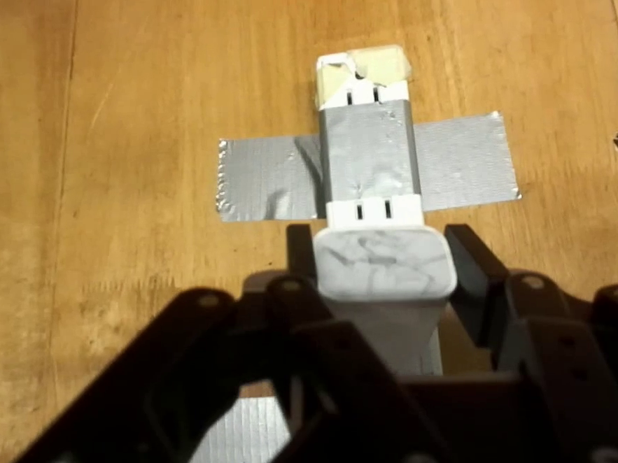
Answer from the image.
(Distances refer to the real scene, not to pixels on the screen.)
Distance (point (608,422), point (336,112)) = 20.2 centimeters.
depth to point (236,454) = 24.6 centimeters.
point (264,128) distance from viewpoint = 29.1 centimeters.
